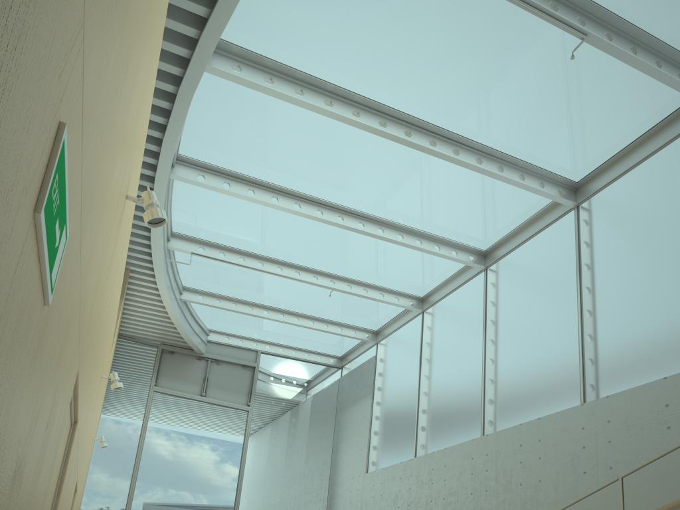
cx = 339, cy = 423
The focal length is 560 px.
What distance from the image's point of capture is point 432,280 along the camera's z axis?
361 inches

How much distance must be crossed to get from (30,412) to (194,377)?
1060 cm

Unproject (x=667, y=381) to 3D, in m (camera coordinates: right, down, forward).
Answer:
(2.99, -0.39, 5.14)

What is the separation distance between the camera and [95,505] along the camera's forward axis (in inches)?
397

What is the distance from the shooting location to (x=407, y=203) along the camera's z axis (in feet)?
23.7

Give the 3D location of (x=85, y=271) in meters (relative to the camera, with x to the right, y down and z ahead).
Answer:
(-0.73, -0.43, 1.61)

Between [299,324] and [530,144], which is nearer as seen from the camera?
[530,144]

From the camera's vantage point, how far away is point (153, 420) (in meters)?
10.8

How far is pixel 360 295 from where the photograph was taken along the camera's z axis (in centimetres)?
933

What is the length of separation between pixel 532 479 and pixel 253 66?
5.12 meters

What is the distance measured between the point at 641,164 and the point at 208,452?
27.7ft

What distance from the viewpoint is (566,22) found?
14.7ft

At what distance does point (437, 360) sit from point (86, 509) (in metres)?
6.64

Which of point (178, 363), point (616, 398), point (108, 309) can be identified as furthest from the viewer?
point (178, 363)

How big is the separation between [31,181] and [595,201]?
7.07 meters

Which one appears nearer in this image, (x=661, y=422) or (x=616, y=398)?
(x=661, y=422)

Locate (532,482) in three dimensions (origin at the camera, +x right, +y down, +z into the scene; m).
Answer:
(2.21, 0.67, 6.48)

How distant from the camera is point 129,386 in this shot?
10.8 m

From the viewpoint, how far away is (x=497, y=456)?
7.15 m

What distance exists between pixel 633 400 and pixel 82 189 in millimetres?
5449

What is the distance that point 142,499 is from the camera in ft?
34.2

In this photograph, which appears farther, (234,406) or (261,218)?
(234,406)

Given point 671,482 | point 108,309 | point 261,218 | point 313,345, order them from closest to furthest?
1. point 671,482
2. point 108,309
3. point 261,218
4. point 313,345
